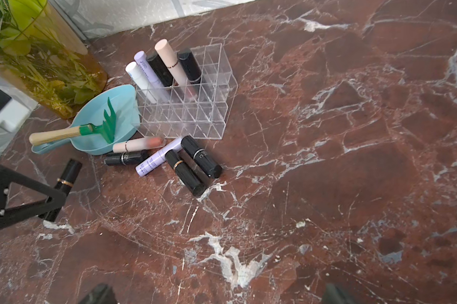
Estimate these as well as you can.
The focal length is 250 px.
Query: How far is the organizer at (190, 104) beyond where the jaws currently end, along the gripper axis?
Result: 11.8 in
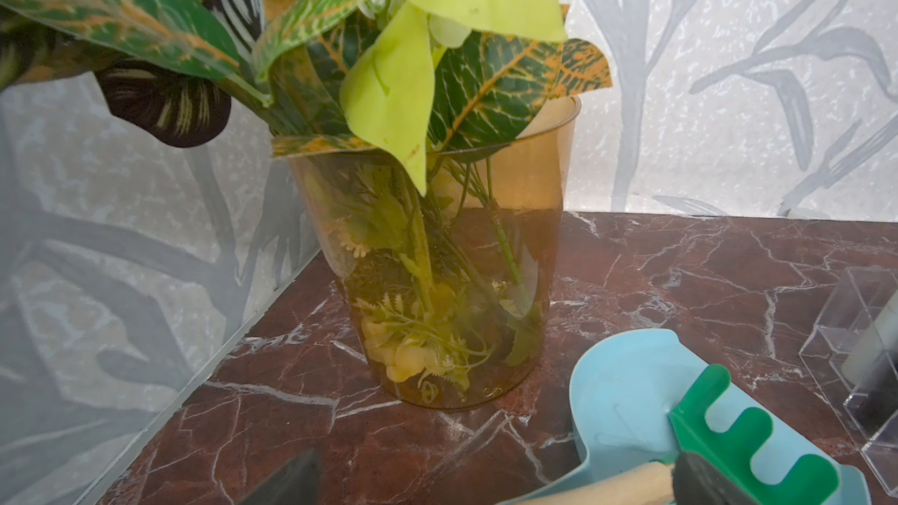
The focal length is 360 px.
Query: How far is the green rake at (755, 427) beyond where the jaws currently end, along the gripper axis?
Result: 2.8 in
